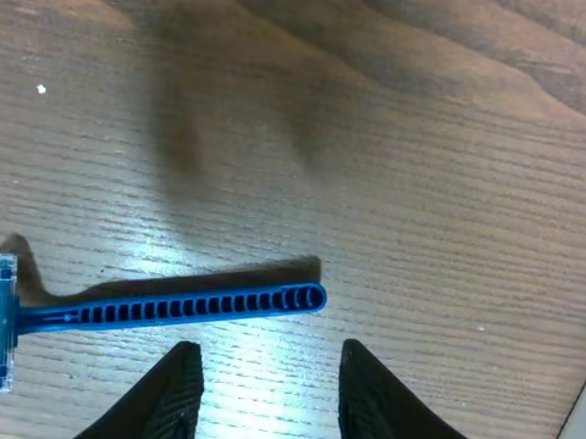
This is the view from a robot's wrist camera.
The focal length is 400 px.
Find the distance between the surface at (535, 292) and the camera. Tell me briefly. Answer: 166 millimetres, roughly.
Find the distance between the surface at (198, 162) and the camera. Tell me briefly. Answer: 131 millimetres, roughly.
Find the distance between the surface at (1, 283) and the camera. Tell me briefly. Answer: 125 millimetres, roughly.
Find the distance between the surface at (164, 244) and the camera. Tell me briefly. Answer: 136 millimetres, roughly.
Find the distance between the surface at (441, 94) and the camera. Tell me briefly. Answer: 138 millimetres, roughly.
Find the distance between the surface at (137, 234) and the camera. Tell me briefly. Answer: 133 millimetres, roughly.
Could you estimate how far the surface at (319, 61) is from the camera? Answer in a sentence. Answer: It's roughly 128 millimetres from the lens.
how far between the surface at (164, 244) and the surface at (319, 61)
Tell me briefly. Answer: Close to 80 millimetres.
